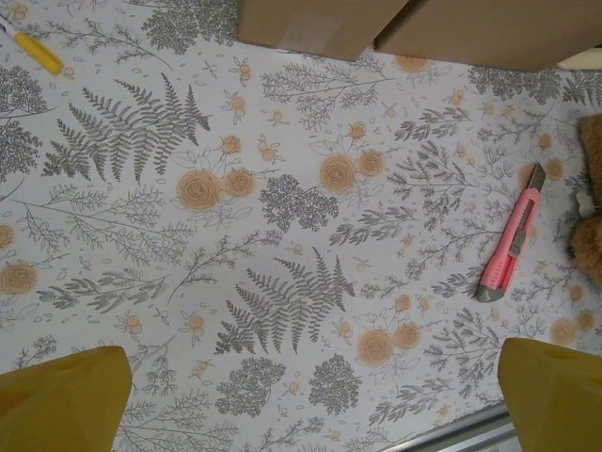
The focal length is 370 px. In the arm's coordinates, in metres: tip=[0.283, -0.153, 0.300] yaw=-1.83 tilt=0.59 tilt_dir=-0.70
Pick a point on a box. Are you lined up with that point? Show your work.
Box: at (335, 28)
Spot straight below the gripper: (233, 282)
Offset right in the image ≈ 0.091 m
Offset up in the image ≈ 0.239 m
Image right, in the arm's axes = (cos(yaw), sin(yaw)) = (cos(-1.83), sin(-1.83)) = (-0.256, -0.967)
Image up, in the arm's axes = (-sin(yaw), cos(yaw)) = (0.967, -0.256)
Move = offset right × image right + offset up × image up = 0.091 × (-0.256, -0.967) + 0.239 × (0.967, -0.256) = (0.208, -0.149) m
Target = tip + move = (0.283, -0.153) + (0.208, -0.149) = (0.491, -0.302) m
Length of the move = √(0.208² + (-0.149)²) = 0.256 m
Lined up (within 0.02 m)? 0.256 ≥ 0.02, so no
